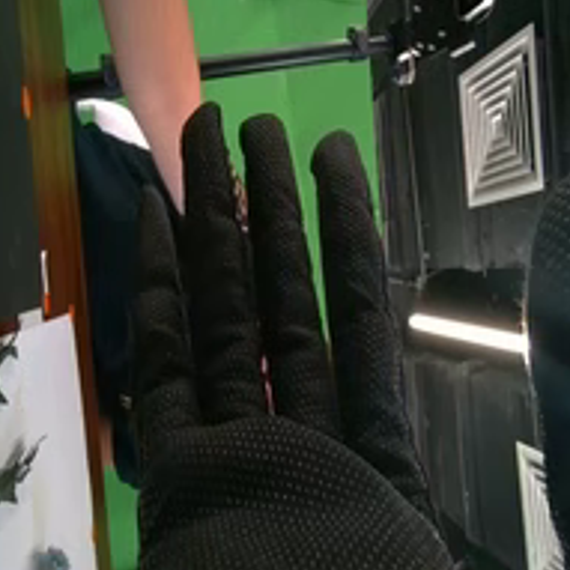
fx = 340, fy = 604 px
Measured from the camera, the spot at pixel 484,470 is 160.3cm away.
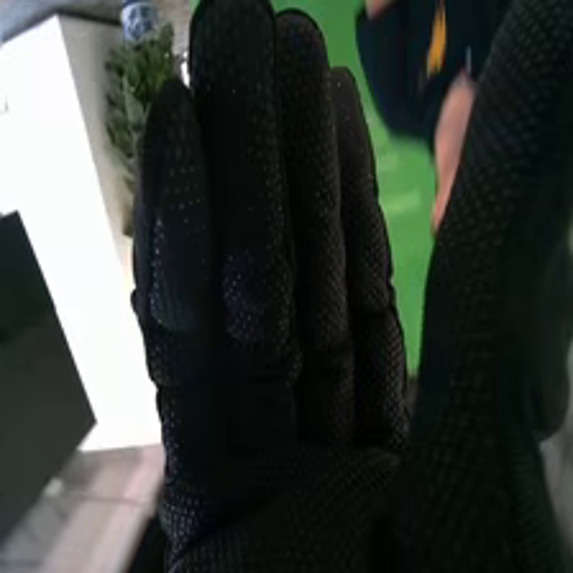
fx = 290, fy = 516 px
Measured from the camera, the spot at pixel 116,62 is 259.3cm away.
